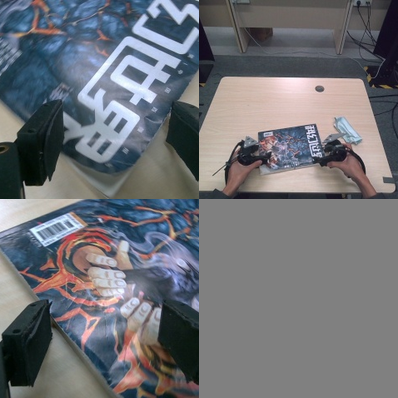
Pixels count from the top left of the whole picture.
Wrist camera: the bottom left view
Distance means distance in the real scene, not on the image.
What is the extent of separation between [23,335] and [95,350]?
0.125 feet

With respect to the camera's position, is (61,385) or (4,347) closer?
(4,347)

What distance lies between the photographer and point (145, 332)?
0.096m

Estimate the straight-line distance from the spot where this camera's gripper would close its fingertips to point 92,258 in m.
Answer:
0.035

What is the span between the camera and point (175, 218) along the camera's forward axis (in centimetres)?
16.5

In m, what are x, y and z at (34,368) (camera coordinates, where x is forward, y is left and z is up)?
(0.069, 0.025, -0.027)

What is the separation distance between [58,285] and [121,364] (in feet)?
0.176

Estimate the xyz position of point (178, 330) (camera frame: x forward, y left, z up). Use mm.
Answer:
(78, -34, -14)

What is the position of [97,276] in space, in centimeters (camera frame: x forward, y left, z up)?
(10.9, 0.1, 1.3)

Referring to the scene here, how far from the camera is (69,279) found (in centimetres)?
10.4

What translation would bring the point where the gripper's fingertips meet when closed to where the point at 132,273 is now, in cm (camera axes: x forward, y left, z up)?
(0.2, -1.6, 2.4)

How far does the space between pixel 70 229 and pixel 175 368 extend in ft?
0.368

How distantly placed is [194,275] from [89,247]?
75 mm

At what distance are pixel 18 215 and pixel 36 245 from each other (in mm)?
50

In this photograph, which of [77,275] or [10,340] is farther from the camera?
[77,275]

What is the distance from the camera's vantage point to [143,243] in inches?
5.41

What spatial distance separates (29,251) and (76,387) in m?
0.085

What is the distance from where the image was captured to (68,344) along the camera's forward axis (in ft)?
0.330

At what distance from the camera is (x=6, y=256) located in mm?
119

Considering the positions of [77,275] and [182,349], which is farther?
[77,275]

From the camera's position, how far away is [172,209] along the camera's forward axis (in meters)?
0.171

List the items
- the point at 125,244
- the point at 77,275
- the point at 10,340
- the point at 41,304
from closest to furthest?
the point at 10,340, the point at 41,304, the point at 77,275, the point at 125,244

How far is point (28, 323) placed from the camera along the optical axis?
0.067 meters

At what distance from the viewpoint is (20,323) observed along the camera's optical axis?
67 millimetres

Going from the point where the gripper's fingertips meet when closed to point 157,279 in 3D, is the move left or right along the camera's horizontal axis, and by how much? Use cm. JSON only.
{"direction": "right", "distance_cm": 3.3}

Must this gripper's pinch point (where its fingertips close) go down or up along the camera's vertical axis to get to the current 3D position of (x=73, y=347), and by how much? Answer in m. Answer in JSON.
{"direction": "down", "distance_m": 0.020}

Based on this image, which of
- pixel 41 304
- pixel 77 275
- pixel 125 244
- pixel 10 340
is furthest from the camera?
pixel 125 244
